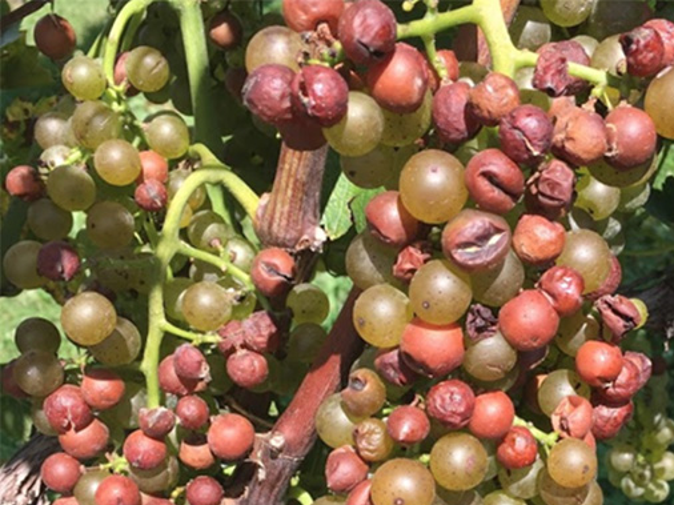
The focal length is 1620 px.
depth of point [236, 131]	465 mm
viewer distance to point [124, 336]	414 mm
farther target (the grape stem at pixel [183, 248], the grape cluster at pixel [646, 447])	the grape cluster
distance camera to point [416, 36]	348 mm
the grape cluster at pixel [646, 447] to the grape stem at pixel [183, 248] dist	212 mm
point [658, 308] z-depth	483 mm
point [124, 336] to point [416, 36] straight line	119 mm
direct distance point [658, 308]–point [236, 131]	134 mm
